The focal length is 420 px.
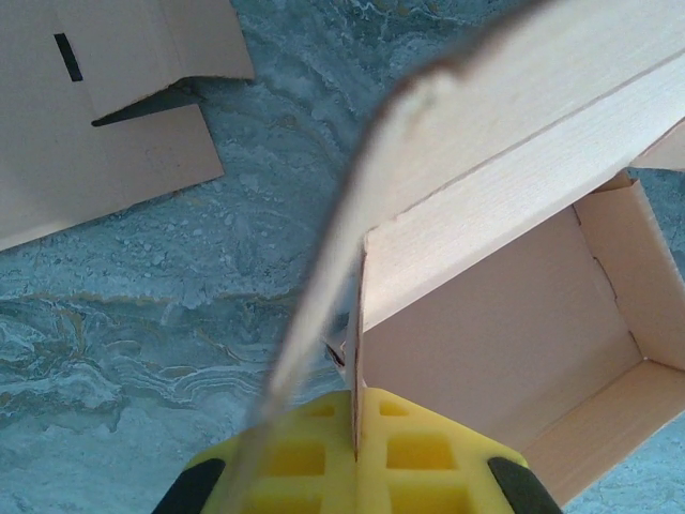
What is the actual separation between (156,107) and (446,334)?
0.173 meters

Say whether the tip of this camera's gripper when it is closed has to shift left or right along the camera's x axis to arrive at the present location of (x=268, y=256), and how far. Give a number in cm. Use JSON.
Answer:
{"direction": "left", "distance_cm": 4.0}

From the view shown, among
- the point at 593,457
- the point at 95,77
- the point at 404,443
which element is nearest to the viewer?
the point at 404,443

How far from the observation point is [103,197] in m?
0.184

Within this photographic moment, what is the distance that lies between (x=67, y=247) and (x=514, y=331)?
222mm

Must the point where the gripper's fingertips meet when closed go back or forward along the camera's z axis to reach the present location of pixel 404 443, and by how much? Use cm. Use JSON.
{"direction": "back", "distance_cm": 2.3}

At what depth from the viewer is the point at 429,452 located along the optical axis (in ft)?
0.231

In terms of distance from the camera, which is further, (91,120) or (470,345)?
(470,345)

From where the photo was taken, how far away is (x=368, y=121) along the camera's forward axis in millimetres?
207

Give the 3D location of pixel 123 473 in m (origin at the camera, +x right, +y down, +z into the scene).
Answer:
(-0.111, 0.107, 0.205)

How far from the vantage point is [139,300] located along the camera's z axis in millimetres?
201

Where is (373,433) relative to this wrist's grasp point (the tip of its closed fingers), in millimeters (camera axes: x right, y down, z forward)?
(3, -6, -23)

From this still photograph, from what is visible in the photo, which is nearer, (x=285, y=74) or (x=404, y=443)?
(x=404, y=443)

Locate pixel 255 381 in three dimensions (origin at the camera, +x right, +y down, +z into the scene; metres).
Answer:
(-0.046, 0.062, 0.209)

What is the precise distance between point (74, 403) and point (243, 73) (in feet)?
0.579

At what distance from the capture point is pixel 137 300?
201mm

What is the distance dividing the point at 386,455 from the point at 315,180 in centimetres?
15.7

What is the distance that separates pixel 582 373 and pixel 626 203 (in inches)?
3.57

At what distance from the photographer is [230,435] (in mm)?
209

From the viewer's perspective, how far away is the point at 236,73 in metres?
0.188

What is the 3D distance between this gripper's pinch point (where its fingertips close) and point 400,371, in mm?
112

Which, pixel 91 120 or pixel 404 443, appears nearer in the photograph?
pixel 404 443

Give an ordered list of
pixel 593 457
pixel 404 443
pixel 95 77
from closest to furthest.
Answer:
1. pixel 404 443
2. pixel 95 77
3. pixel 593 457

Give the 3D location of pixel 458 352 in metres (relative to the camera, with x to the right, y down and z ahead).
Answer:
(0.055, 0.047, 0.207)

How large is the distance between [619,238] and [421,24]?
14.3cm

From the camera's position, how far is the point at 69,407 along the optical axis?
0.657 ft

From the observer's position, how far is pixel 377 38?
0.671ft
